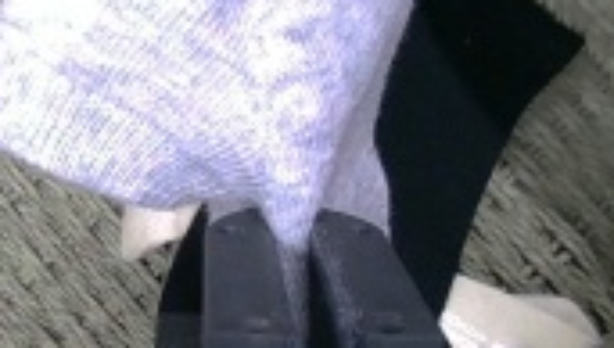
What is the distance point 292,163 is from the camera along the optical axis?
0.094 meters

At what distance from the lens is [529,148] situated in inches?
10.19

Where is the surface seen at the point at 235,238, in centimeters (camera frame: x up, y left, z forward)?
(-0.8, 0.9, 9.6)

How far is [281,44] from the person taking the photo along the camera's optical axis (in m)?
0.094

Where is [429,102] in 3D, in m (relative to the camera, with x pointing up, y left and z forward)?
(0.021, -0.035, 0.241)

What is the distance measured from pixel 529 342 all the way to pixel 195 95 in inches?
6.74

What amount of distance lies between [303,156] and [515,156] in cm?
17.7

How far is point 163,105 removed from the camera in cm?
9.4

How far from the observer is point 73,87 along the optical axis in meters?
0.095

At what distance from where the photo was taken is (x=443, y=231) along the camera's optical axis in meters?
0.239

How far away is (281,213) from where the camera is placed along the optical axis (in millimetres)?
97

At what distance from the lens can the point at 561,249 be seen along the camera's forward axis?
0.256 m

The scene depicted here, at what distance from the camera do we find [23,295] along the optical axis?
9.80 inches

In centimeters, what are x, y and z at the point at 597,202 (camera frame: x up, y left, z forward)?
(-1.0, -9.1, 25.8)

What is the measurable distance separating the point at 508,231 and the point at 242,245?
0.581ft
